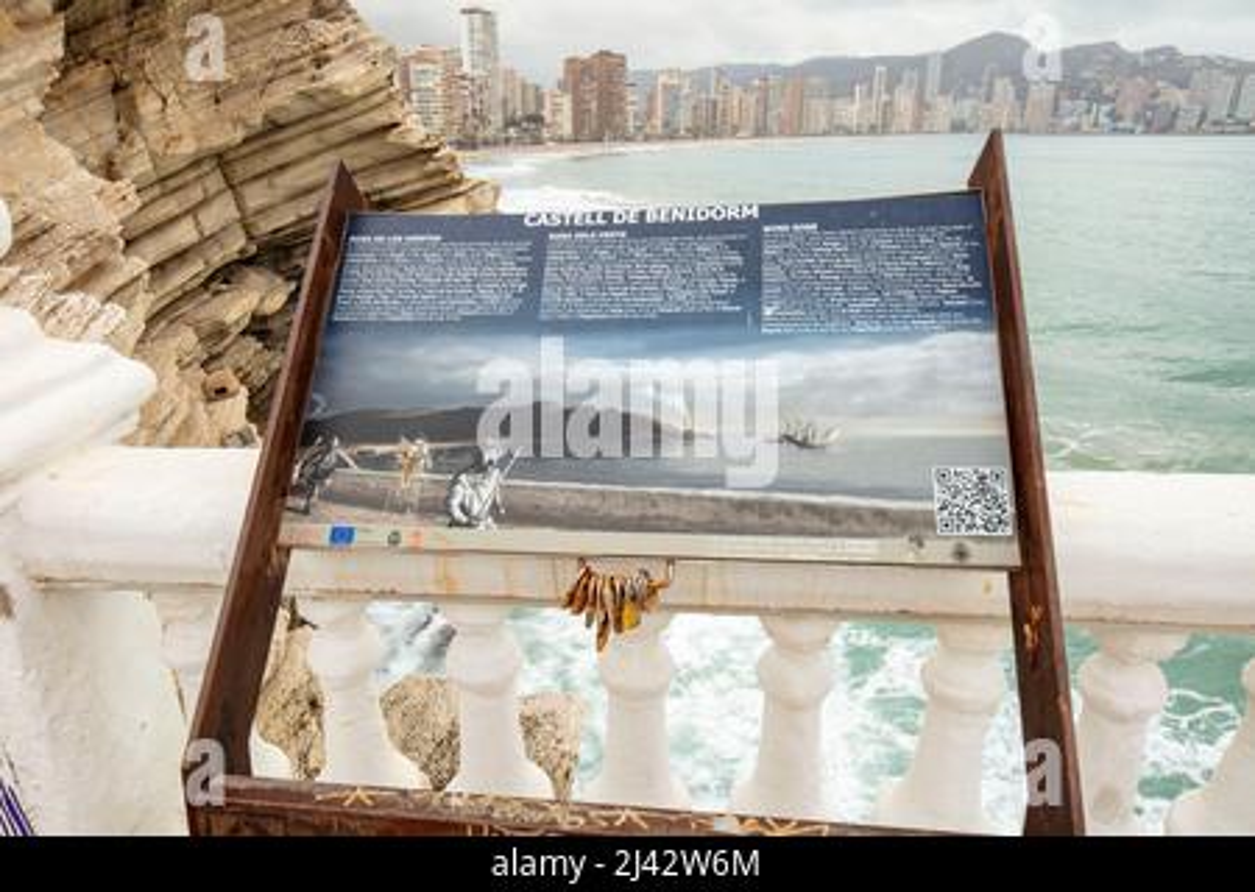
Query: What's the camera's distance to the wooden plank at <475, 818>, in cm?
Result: About 144.9 centimeters
